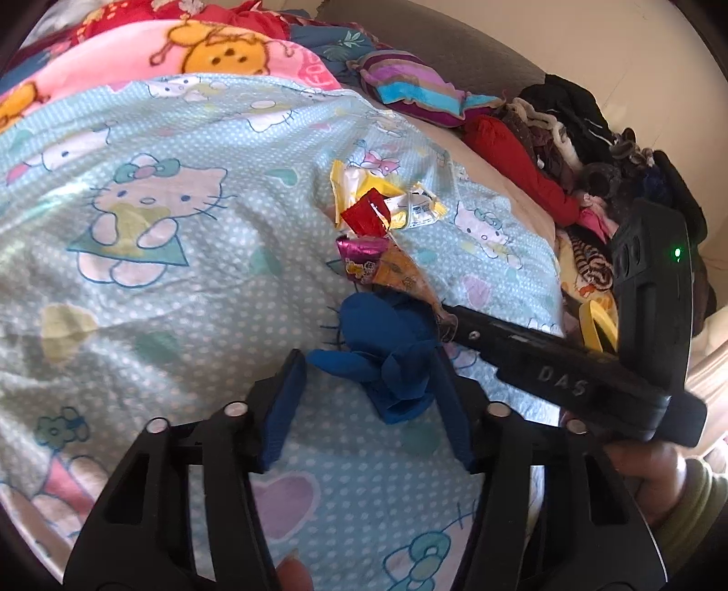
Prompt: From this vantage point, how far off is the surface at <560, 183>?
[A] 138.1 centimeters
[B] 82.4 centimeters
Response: B

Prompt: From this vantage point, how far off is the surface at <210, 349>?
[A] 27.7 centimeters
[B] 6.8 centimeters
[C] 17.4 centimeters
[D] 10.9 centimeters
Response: D

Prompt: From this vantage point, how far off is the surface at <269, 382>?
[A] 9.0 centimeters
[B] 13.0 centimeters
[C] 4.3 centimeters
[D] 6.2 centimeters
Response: A

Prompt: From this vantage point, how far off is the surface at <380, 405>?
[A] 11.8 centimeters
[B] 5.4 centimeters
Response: A

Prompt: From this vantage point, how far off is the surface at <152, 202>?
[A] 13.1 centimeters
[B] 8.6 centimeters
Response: A

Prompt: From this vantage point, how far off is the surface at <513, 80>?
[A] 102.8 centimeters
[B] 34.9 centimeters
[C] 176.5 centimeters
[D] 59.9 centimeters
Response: A

